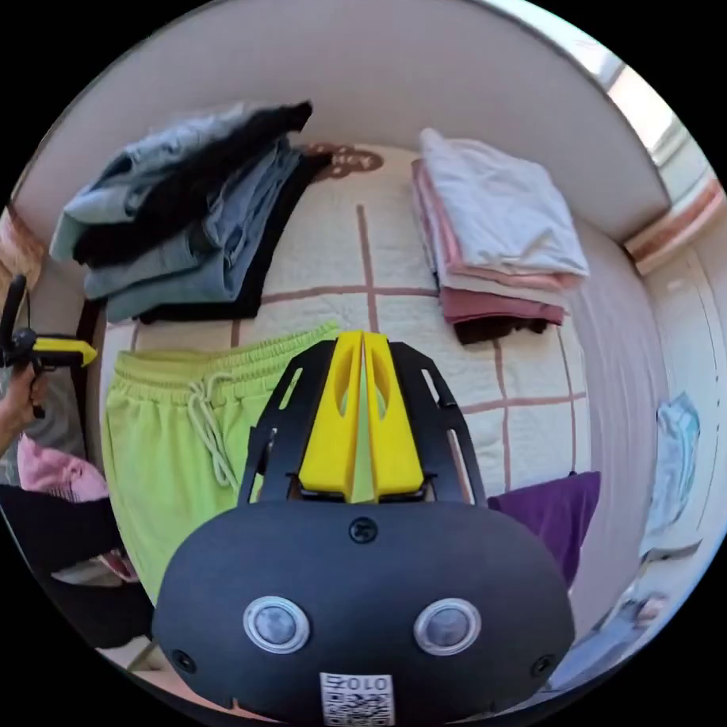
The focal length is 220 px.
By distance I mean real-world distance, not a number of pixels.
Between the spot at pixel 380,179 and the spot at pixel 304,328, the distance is 294 millimetres.
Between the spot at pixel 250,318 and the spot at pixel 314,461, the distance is 219 millimetres.
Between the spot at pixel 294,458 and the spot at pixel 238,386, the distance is 182 millimetres.
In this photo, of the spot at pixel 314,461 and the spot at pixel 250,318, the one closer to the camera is the spot at pixel 314,461.
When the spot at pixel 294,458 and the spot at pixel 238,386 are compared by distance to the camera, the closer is the spot at pixel 294,458.
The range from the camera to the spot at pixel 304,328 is 239 millimetres.
